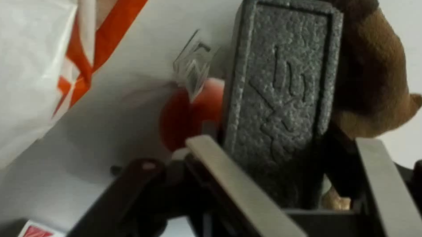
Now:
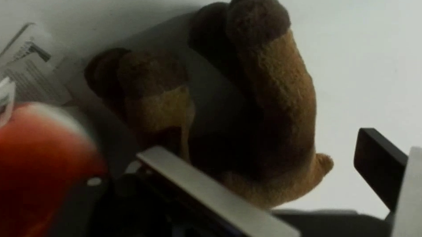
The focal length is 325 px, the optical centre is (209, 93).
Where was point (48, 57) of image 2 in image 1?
[209, 49]
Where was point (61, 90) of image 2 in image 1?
[218, 70]
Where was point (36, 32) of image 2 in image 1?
[202, 34]
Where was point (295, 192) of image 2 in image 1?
[396, 121]
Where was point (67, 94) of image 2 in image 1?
[222, 72]
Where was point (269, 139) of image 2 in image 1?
[371, 84]
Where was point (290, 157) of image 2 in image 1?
[388, 96]
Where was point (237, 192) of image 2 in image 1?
[350, 125]
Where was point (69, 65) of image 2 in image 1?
[222, 53]
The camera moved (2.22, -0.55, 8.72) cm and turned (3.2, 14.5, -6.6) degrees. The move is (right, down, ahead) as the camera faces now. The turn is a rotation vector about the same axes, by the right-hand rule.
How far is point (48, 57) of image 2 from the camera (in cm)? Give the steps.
Same point in image 1: (209, 49)
Lens distortion: small
With the camera's turn undone = (209, 49) rotated by (-3.2, -14.5, 6.6) degrees = (130, 62)
Shift in x = 130 − 48 = 82 px
Pixels from centre = 130 − 209 = -79 px
Depth = (focal length × move right − pixels from centre × move ahead) ÷ shift = (325 × 2.22 − (-79) × 8.72) ÷ 82 = (721.5 − (-688.88)) ÷ 82 = 1410.38 ÷ 82 = 17.2 cm
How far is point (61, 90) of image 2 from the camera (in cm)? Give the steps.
Same point in image 1: (218, 70)
Lens distortion: small
With the camera's turn undone = (218, 70) rotated by (-3.2, -14.5, 6.6) degrees = (136, 84)
Shift in x = 136 − 61 = 75 px
Pixels from centre = 136 − 209 = -73 px
Depth = (focal length × move right − pixels from centre × move ahead) ÷ shift = (325 × 2.22 − (-73) × 8.72) ÷ 75 = (721.5 − (-636.56)) ÷ 75 = 1358.06 ÷ 75 = 18.1 cm
